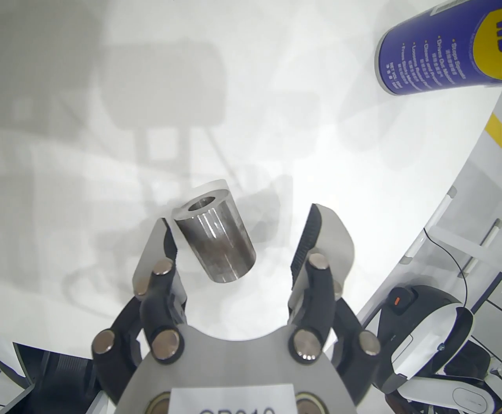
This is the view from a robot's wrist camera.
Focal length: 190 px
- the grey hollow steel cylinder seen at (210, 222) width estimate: 3.3 cm
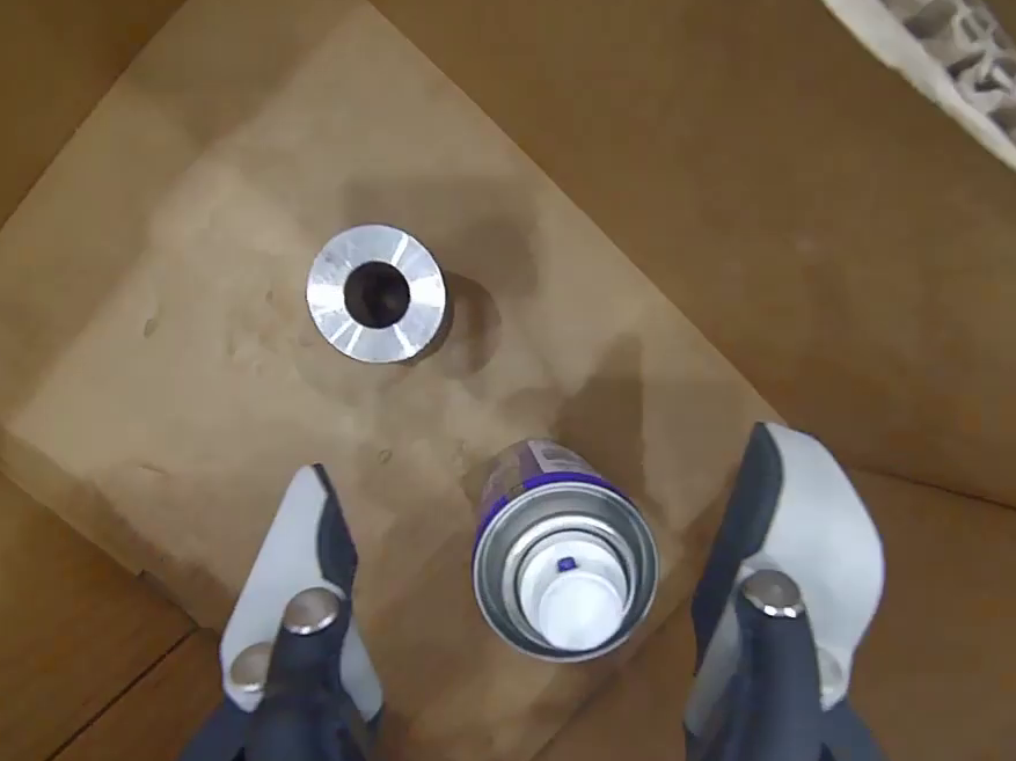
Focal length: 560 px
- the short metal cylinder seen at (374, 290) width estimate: 3.9 cm
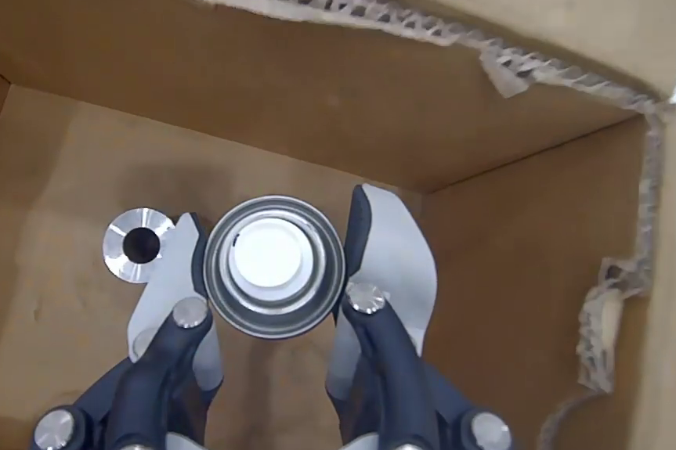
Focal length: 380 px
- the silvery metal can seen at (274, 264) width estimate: 3.5 cm
